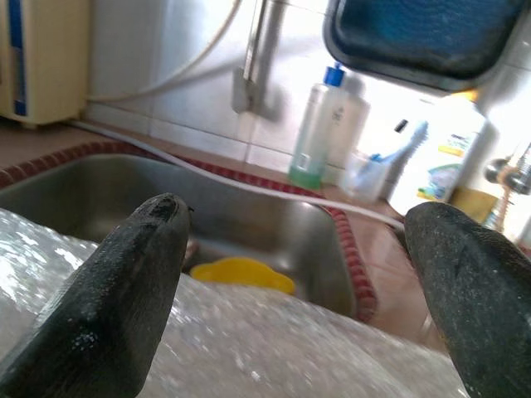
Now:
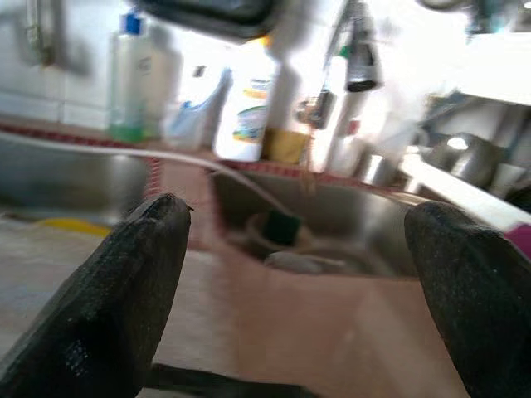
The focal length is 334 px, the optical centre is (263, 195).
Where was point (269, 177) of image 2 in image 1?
hidden
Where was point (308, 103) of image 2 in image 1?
[508, 162]
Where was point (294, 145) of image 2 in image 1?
[479, 207]
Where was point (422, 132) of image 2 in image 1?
out of view
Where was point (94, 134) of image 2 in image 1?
[274, 177]
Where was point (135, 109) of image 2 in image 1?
[320, 157]
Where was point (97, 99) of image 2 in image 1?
[283, 144]
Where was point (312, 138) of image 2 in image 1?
[508, 203]
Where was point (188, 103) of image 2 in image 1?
[377, 155]
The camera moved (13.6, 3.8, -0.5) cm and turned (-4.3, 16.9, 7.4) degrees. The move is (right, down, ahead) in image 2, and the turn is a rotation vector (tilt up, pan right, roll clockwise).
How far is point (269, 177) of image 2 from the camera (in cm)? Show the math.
In image 1: hidden, so can't triangulate
Estimated depth ~ 63.8 cm
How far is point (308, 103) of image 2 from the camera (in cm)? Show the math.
In image 1: (508, 162)
Lens distortion: small
Corrected for the turn = (508, 162) rotated by (4.3, -16.9, -7.4) degrees = (376, 122)
Disparity in x = 376 - 308 = 68 px
Pixels from centre = 376 - 263 = 113 px
Depth = (focal length * move right - pixels from centre * move ahead) / disparity = (334 * 13.6 - 113 * (-0.5)) / 68 = (4542.4 - (-56.5)) / 68 = 4598.9 / 68 = 67.6 cm
